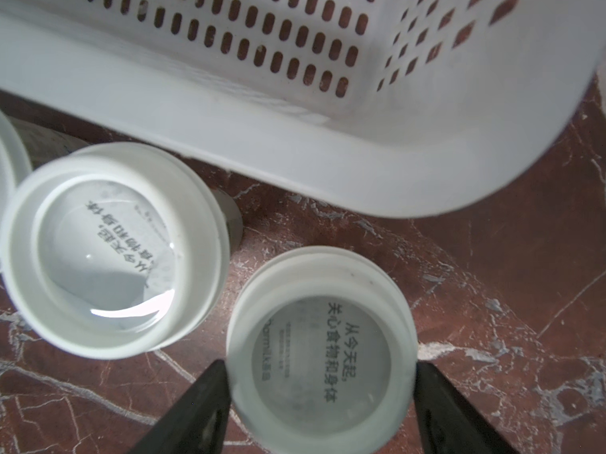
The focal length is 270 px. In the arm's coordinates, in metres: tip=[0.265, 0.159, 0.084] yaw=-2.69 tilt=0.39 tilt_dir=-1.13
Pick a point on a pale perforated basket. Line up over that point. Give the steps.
Pale perforated basket: pixel (305, 55)
Spot straight below the gripper: (320, 371)
Gap right in the image ≈ -0.010 m
Gap up in the image ≈ 0.131 m
Image right, in the arm's axes = (cos(yaw), sin(yaw)) = (cos(-2.69), sin(-2.69)) = (-0.900, -0.436)
Image up, in the arm's axes = (-sin(yaw), cos(yaw)) = (0.436, -0.900)
Move = gap right · image right + gap up · image up = -0.010 · (-0.900, -0.436) + 0.131 · (0.436, -0.900) = (0.066, -0.114) m
Target = tip + move = (0.265, 0.159) + (0.066, -0.114) = (0.331, 0.045) m
Distance to move = √(0.066² + (-0.114)²) = 0.132 m
Lined up before moving (within 0.02 m)? 0.132 ≥ 0.02, so no
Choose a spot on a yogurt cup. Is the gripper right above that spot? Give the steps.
Yogurt cup: pixel (321, 331)
Spot straight below the gripper: (320, 371)
Gap right in the image ≈ -0.001 m
Gap up in the image ≈ 0.015 m
Image right, in the arm's axes = (cos(yaw), sin(yaw)) = (cos(-2.69), sin(-2.69)) = (-0.900, -0.436)
Image up, in the arm's axes = (-sin(yaw), cos(yaw)) = (0.436, -0.900)
Move = gap right · image right + gap up · image up = -0.001 · (-0.900, -0.436) + 0.015 · (0.436, -0.900) = (0.007, -0.013) m
Target = tip + move = (0.265, 0.159) + (0.007, -0.013) = (0.272, 0.146) m
Distance to move = √(0.007² + (-0.013)²) = 0.015 m
Lined up (within 0.02 m)? 0.015 < 0.02, so yes
